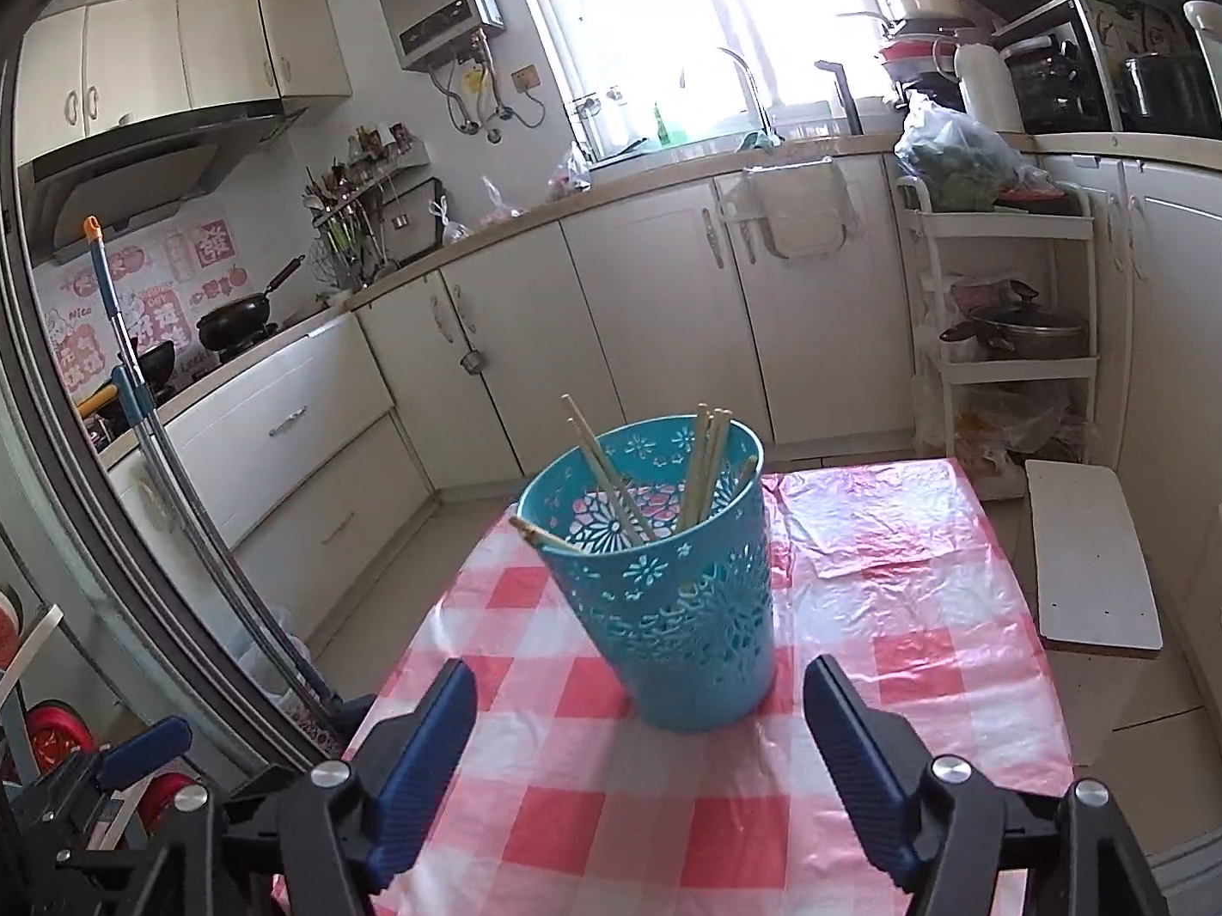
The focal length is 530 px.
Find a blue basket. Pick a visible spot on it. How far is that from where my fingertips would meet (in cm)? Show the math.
Where the fingertips would meet: pixel (645, 677), depth ≈ 12.9 cm
Blue basket: pixel (681, 609), depth ≈ 24.2 cm
Forward = object depth − fingertip depth = 24.2 − 12.9 = 11.3 cm
Right of the fingertips ≈ 1.8 cm
Down from the fingertips ≈ 0.0 cm
Total distance = √(forward² + right² + down²) = √(11.3² + 1.8² + 0.0²) = 11.4 cm
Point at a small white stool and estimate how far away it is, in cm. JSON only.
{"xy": [1082, 570], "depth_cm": 47.4}
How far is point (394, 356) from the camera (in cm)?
139.5
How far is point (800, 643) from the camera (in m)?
0.347
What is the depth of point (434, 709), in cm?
9.8
